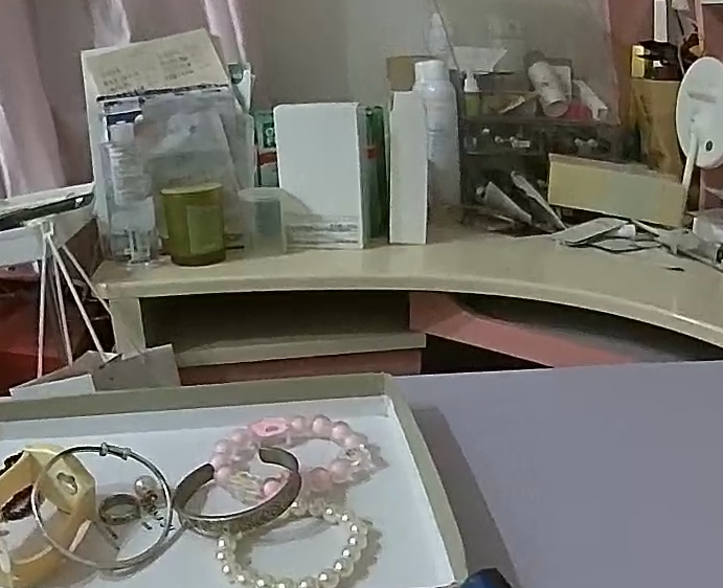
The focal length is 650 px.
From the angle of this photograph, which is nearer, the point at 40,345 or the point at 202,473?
the point at 202,473

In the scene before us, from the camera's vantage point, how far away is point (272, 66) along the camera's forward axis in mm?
1069

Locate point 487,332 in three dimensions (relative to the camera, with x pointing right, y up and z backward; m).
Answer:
(0.150, -0.041, -0.758)

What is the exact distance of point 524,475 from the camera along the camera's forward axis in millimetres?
347

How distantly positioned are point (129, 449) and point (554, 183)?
76.8cm

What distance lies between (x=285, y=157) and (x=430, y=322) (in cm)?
27.5

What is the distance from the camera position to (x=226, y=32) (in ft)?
3.22

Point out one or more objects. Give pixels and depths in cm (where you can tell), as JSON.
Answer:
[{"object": "pink bead bracelet", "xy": [293, 432]}, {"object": "silver cuff", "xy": [236, 506]}, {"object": "cluttered cream desk", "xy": [400, 259], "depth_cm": 80.7}, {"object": "cream yellow band", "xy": [23, 521]}, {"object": "pearl bracelet", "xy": [295, 552]}]

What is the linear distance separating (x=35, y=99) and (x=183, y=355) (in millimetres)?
544

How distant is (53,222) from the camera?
2.163ft

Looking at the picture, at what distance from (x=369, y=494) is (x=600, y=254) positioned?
620mm

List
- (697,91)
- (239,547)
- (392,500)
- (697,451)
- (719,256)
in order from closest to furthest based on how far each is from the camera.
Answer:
(239,547) < (392,500) < (697,451) < (719,256) < (697,91)

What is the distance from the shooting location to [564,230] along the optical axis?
0.92m

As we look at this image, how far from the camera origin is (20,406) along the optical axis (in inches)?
14.75

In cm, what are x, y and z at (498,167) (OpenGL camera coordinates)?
(22.7, 20.4, -101.9)

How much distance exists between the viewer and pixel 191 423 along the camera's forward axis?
388 millimetres

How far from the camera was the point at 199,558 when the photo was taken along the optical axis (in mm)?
277

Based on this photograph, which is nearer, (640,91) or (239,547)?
(239,547)
